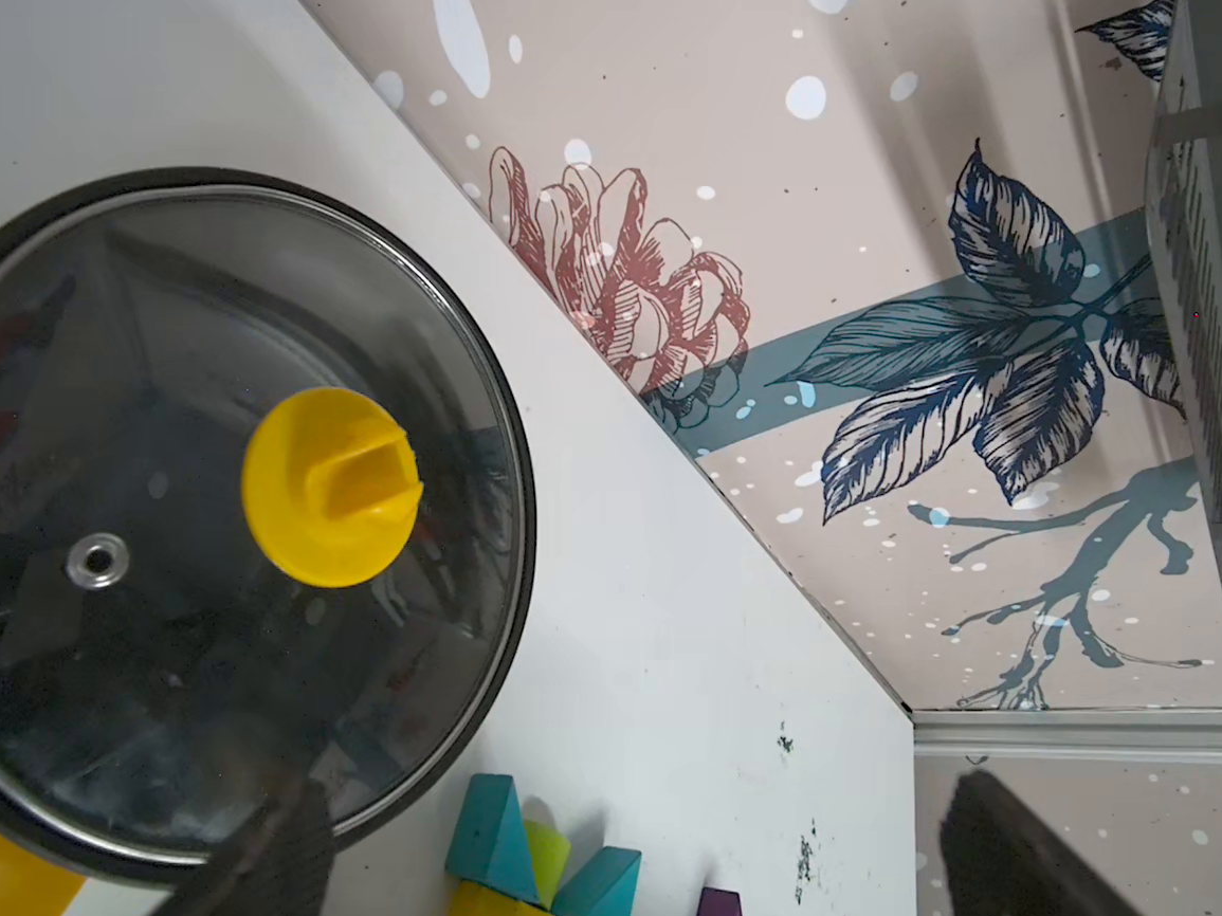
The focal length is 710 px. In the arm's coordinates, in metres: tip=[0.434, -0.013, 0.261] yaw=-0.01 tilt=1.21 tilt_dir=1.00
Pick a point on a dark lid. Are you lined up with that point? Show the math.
Dark lid: pixel (107, 667)
Where the gripper would land if lowered straight down: (197, 791)
Offset right in the picture ≈ -0.024 m
Offset up in the picture ≈ 0.022 m
Picture right, in the arm's axes = (cos(yaw), sin(yaw)) = (cos(-0.01), sin(-0.01)) = (1.000, -0.010)
Picture up, in the arm's axes = (-sin(yaw), cos(yaw)) = (0.010, 1.000)
Move = offset right × picture right + offset up × picture up = -0.024 × (1.000, -0.010) + 0.022 × (0.010, 1.000) = (-0.024, 0.022) m
New position = tip + move = (0.434, -0.013) + (-0.024, 0.022) = (0.410, 0.009) m
Distance to move = √((-0.024)² + 0.022²) = 0.033 m
Lined up (within 0.02 m)? 0.033 ≥ 0.02, so no
